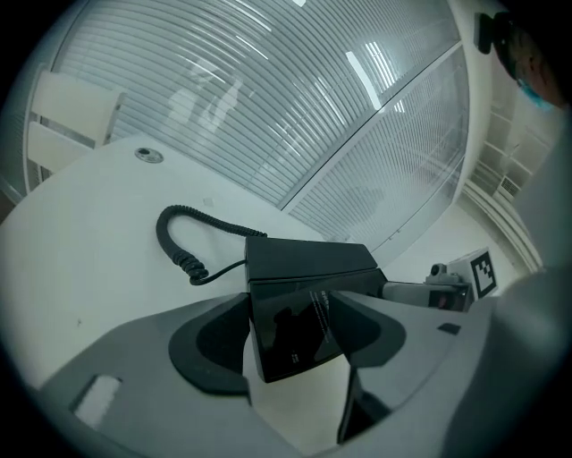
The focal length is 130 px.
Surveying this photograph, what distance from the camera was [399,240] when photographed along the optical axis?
46.20 inches

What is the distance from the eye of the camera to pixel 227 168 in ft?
1.266

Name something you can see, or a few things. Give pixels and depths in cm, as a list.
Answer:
- desk telephone [307, 277]: 11.4 cm

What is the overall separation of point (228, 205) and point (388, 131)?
0.673 metres

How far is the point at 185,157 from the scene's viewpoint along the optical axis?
0.280 m

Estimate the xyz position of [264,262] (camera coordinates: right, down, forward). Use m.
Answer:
(-0.019, 0.029, 0.114)

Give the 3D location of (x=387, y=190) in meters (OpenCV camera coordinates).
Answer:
(0.572, -0.215, 0.651)

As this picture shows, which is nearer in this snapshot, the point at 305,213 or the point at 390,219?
the point at 305,213

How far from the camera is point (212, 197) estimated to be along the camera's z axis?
267 mm

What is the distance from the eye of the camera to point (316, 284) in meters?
0.112

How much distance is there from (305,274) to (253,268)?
0.045 m

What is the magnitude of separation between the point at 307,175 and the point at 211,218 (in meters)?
0.381

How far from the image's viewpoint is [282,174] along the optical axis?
460 mm

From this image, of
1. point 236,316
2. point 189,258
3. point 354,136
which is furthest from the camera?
point 354,136

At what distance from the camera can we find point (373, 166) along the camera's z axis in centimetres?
52.1

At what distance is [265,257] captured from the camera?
117 millimetres

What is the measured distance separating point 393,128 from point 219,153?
2.258ft

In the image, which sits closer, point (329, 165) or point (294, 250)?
point (294, 250)
